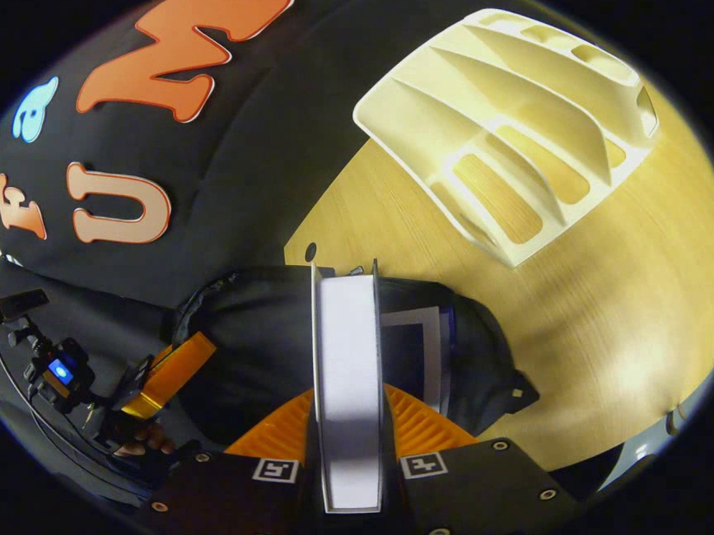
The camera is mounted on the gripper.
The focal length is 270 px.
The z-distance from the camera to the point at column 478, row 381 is 23.7 cm.
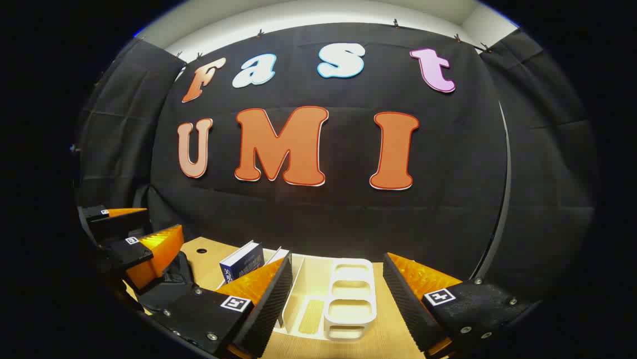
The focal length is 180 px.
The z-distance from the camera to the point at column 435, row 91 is 50.5 cm.
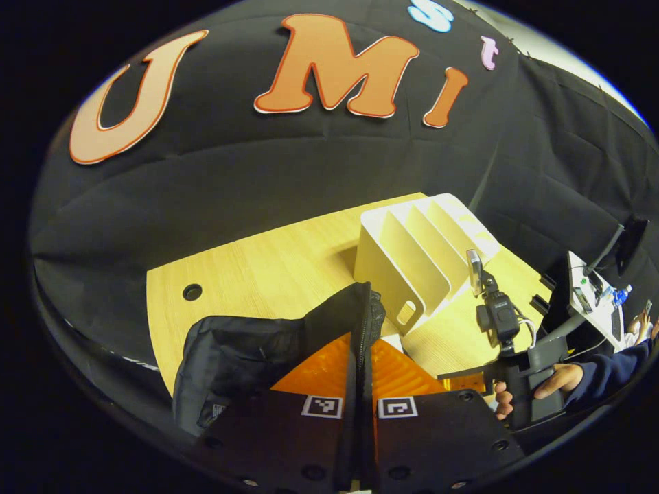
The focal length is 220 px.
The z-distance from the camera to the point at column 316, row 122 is 44.5 cm.
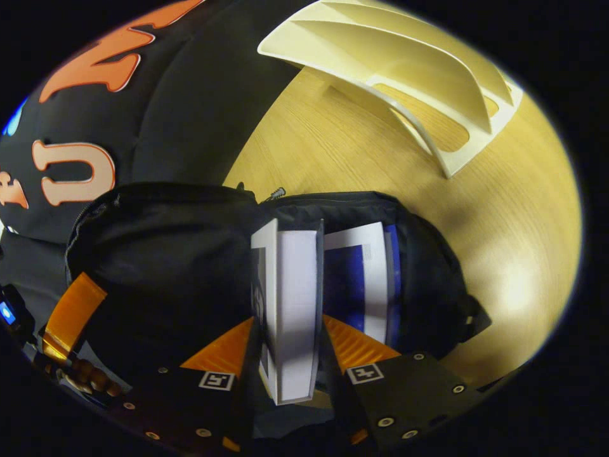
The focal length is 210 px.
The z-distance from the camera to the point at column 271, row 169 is 45.4 cm.
